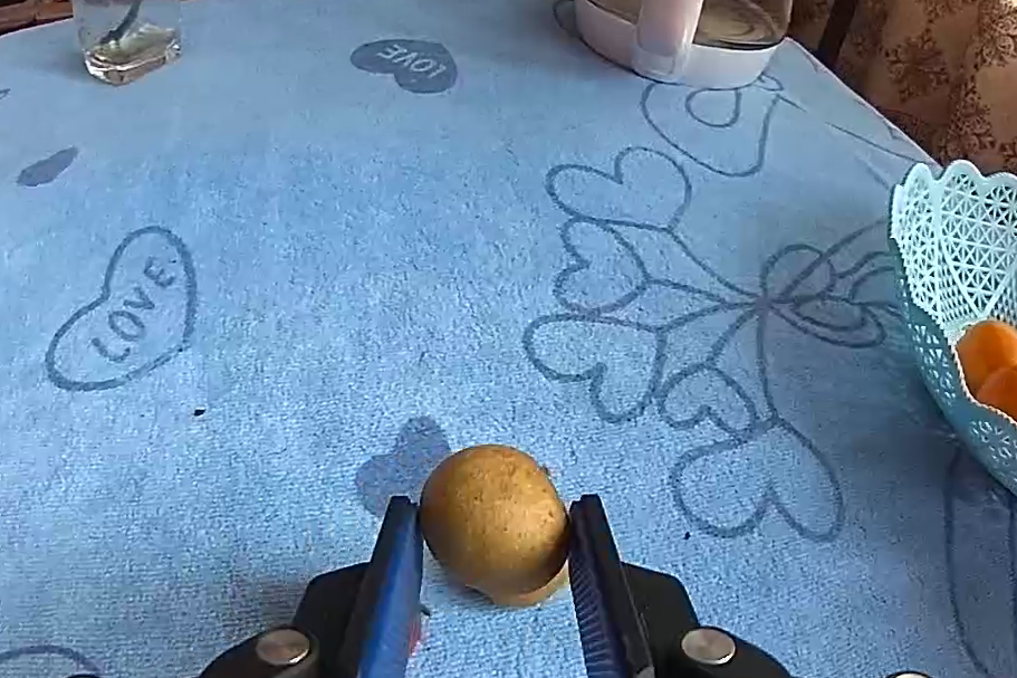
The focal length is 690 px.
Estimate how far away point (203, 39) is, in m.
0.398
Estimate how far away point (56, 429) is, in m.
0.193
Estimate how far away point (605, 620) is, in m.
0.083
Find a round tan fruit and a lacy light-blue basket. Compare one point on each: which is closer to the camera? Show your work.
Round tan fruit: at (493, 521), depth ≈ 10.7 cm
Lacy light-blue basket: at (1005, 251), depth ≈ 28.9 cm
Comparison: 10.7 < 28.9
Closer: round tan fruit
